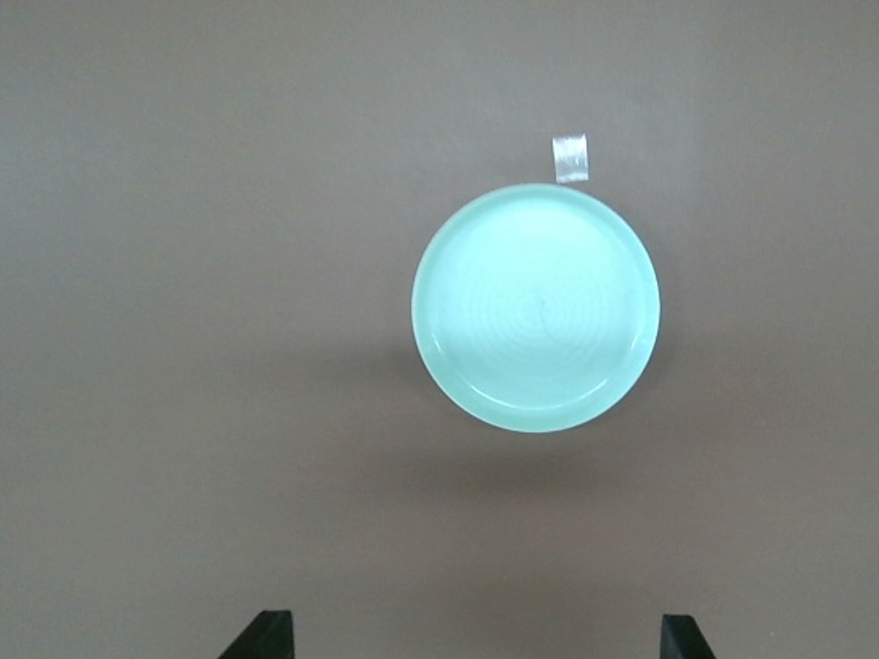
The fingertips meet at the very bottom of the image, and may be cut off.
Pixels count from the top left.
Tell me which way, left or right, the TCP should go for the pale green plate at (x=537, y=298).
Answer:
right
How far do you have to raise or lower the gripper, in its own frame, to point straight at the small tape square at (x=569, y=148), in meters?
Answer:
up 0.213 m
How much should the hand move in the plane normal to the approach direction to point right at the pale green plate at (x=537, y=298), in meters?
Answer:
right 0.024 m and up 0.106 m
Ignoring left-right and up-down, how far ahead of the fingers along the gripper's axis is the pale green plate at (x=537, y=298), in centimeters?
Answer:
32.1 cm
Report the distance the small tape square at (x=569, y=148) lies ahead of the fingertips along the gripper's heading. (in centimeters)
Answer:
30.6 cm
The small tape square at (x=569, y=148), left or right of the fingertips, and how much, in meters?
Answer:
right 0.046 m
